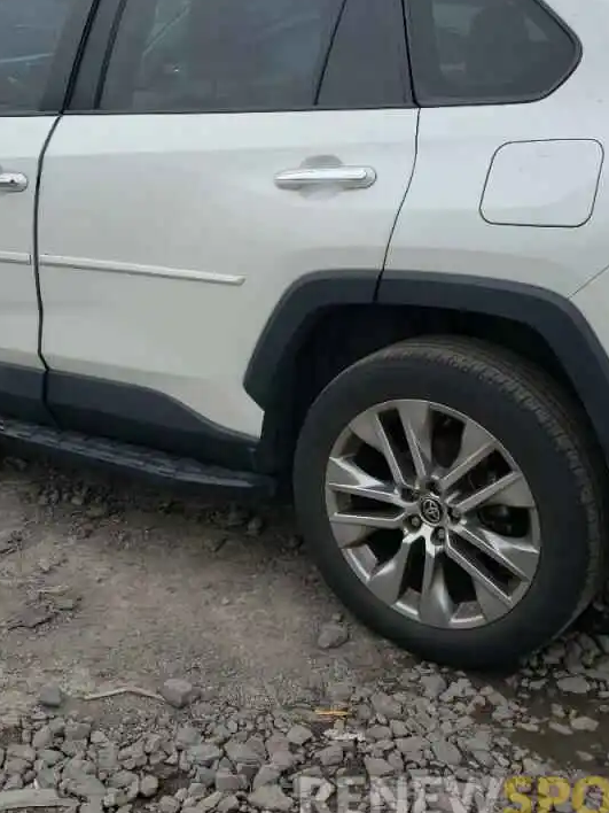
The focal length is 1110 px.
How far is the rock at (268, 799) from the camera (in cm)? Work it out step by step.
Endpoints: (248, 798), (292, 802)
True size ≈ 9.2 cm
Apparent size = √((292 - 248)² + (802 - 798)²) = 44 px
Depth = focal length × true size / apparent size = 1110 × 9.2 / 44 = 232.1 cm
